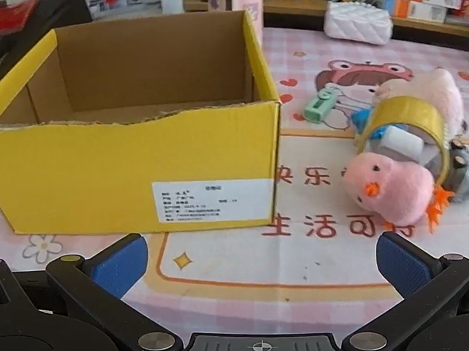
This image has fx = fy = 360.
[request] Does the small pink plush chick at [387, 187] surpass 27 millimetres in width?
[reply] Yep
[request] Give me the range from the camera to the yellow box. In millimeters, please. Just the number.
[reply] 219
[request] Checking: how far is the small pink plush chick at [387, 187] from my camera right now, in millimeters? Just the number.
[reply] 269
